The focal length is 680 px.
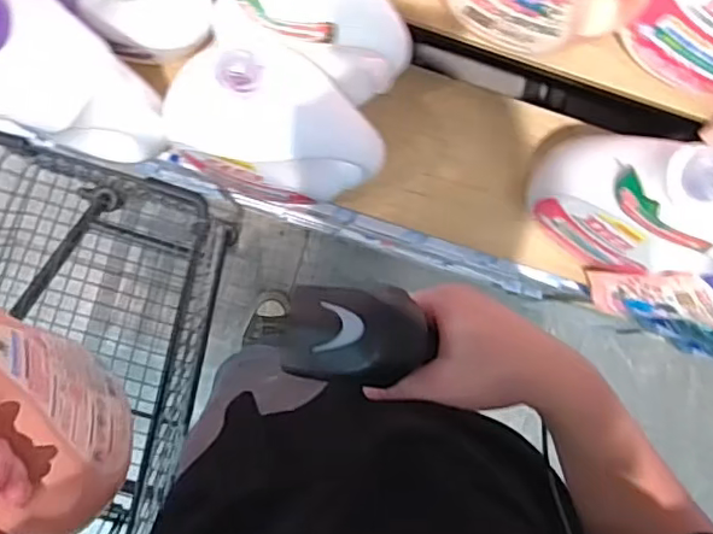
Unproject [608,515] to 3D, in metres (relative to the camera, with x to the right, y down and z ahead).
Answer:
(0.155, 0.150, 0.429)

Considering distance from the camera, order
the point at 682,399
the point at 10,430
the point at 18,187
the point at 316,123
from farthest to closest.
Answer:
the point at 682,399 > the point at 18,187 > the point at 316,123 > the point at 10,430

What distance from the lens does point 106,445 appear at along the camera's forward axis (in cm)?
61.3

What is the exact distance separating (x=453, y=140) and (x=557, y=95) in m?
0.96

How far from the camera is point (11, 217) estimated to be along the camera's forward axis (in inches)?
41.18

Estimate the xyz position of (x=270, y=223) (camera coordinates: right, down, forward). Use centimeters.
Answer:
(-20.1, -10.9, 161.2)

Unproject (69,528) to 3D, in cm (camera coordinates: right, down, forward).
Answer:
(-22.8, 20.5, 56.4)

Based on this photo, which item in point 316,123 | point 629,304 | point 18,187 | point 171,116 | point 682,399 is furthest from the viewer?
point 682,399

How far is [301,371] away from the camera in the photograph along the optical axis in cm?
47.1

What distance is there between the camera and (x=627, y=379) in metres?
1.74

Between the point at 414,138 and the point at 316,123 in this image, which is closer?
the point at 316,123

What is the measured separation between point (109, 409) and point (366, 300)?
30.8 centimetres

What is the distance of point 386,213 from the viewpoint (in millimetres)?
885

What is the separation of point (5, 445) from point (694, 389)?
1650 mm

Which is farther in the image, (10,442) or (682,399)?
(682,399)

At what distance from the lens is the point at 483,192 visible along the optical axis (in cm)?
87.3

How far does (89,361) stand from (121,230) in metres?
0.54

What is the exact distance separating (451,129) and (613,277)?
26.8cm

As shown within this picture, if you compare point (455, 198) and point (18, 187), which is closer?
point (455, 198)

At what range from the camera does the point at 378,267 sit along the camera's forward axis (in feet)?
5.09

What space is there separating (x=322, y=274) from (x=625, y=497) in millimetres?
1210

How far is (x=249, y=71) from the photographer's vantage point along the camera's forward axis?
1.649 feet

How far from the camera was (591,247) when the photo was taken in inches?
30.96
